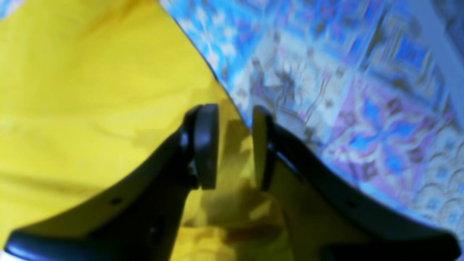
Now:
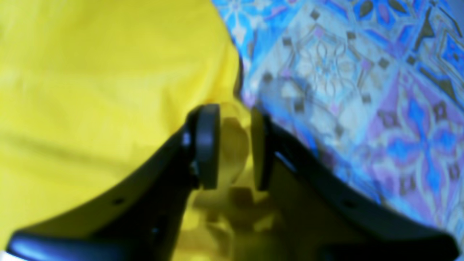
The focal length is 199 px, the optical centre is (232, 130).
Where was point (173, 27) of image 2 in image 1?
[154, 60]
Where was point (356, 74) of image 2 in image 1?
[318, 83]
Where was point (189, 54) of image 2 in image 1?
[171, 82]
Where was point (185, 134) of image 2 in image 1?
on the gripper
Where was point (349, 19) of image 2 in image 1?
[307, 39]
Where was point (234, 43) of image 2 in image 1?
[210, 69]
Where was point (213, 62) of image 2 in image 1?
[194, 86]
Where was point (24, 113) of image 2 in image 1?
[23, 153]
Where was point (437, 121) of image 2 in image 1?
[392, 115]
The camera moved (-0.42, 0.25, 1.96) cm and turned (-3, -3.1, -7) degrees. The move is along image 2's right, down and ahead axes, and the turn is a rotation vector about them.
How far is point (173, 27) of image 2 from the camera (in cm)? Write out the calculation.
Match in image 1: (154, 60)
Lens distortion: small
With the camera's turn undone = (154, 60) rotated by (3, 3.1, 7) degrees = (174, 41)
Parallax in y = 41 - 27 = 14 px
Pixels from centre = 41 - 130 = -89 px
Depth = (focal length * move down - pixels from centre * move ahead) / parallax = (199 * 0.25 - (-89) * 1.96) / 14 = (49.75 - (-174.44)) / 14 = 224.19 / 14 = 16.0 cm
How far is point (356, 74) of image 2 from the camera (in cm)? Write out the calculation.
Match in image 1: (318, 83)
Lens distortion: small
With the camera's turn undone = (318, 83) rotated by (3, 3.1, 7) degrees = (338, 82)
Parallax in x = 338 - 356 = -18 px
Pixels from centre = 338 - 232 = 106 px
Depth = (focal length * move right - pixels from centre * move ahead) / parallax = (199 * (-0.42) - 106 * 1.96) / (-18) = (-83.58 - 207.76) / (-18) = -291.34 / (-18) = 16.2 cm
